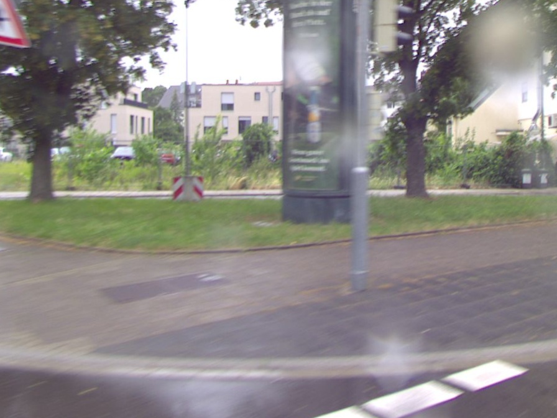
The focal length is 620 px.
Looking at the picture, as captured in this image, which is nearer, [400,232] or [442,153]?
[400,232]

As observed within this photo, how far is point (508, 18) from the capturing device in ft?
53.5

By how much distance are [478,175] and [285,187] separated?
21896 millimetres

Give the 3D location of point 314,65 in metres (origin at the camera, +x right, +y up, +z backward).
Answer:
(0.61, 2.33, -10.22)

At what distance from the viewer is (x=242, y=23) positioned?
16193mm

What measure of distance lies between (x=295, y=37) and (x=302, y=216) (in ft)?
9.72

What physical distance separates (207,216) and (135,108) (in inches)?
2759

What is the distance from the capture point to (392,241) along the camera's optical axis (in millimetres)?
8818

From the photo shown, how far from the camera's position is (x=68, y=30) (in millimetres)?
12490

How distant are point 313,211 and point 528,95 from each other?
3361 cm

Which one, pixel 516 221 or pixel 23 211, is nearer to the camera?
pixel 516 221

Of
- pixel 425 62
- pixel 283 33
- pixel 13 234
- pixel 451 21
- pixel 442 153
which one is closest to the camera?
pixel 13 234

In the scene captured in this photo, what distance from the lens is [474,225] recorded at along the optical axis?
10.2 m

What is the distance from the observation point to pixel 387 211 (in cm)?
1205

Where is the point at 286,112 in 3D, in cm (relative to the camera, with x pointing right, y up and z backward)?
(14, 165, -1083)

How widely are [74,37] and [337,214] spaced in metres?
6.54

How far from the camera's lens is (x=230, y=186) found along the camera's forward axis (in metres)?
25.9

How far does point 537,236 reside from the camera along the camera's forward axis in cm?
942

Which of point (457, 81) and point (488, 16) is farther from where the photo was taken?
point (457, 81)

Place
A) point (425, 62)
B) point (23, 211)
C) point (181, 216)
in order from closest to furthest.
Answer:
point (181, 216)
point (23, 211)
point (425, 62)

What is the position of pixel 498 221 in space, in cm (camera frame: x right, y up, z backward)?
(386, -22, -1064)

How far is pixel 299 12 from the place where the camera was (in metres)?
10.2

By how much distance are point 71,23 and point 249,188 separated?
1457cm
